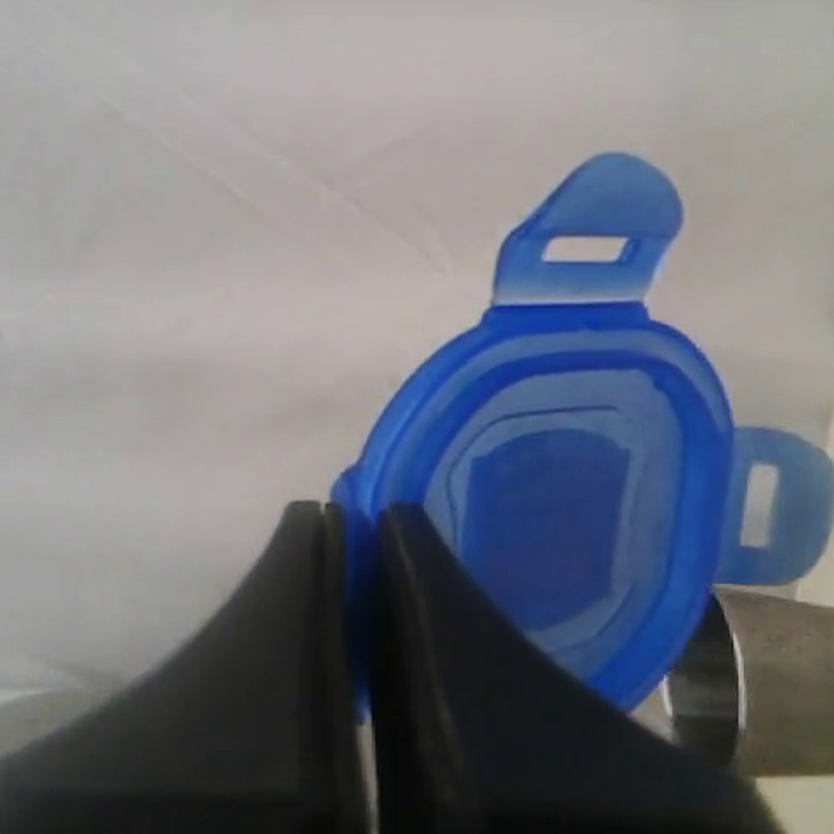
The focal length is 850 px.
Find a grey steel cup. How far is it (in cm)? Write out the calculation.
Pixel: (805, 681)
Opposite edges: (796, 602), (796, 775)
Span in pixels = 775 - 602 = 173 px
Real span: about 6.9 cm
Depth = focal length * real span / span in pixels = 850 * 6.9 / 173 = 33.9 cm
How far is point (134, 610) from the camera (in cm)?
53.7
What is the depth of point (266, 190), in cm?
48.9
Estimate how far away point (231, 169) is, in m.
0.488
